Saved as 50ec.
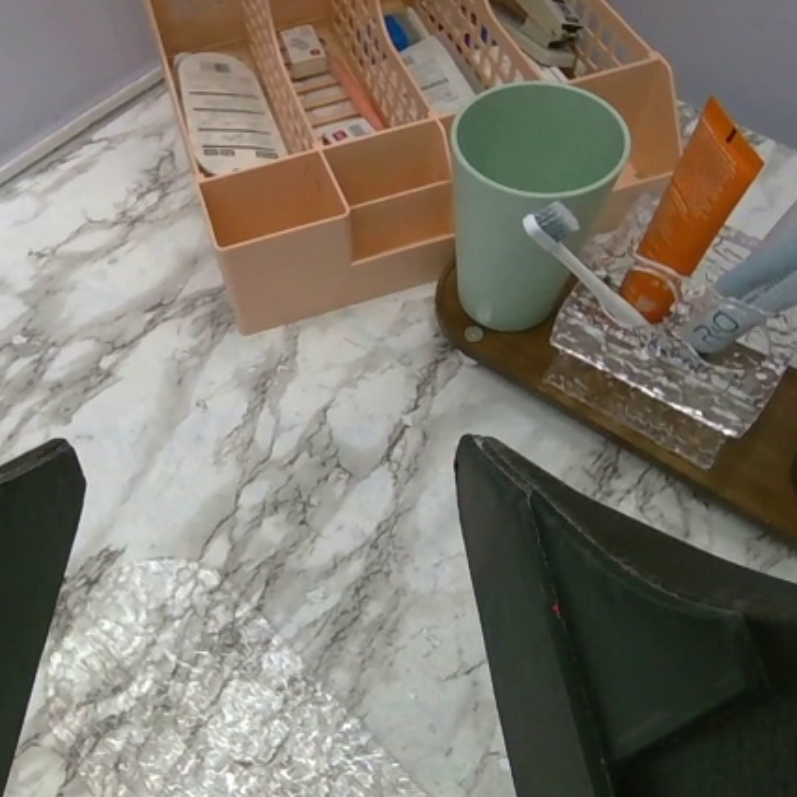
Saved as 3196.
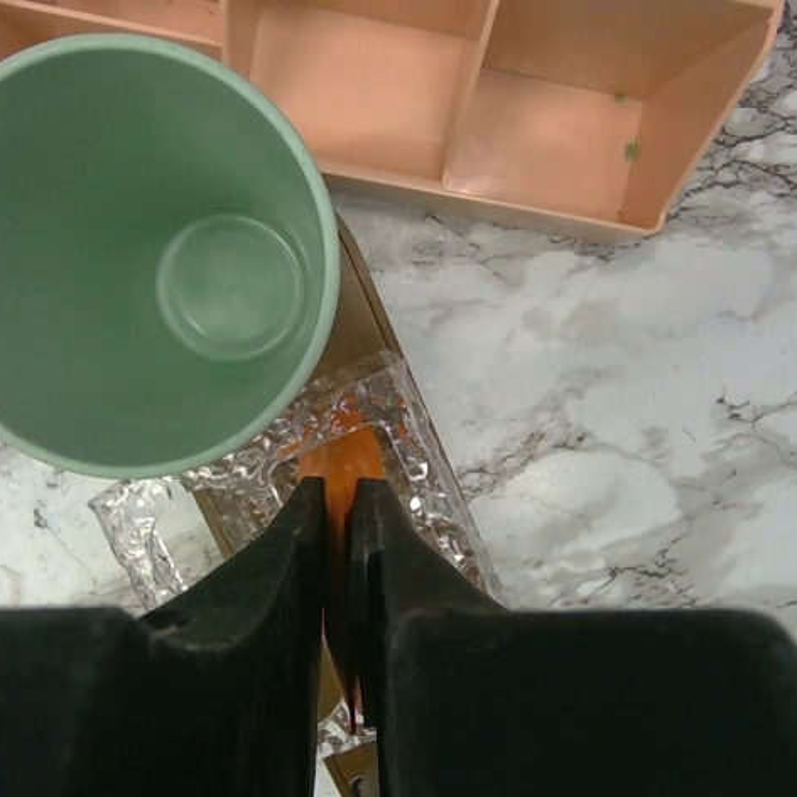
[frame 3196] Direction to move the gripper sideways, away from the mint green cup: right.
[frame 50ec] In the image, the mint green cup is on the right.
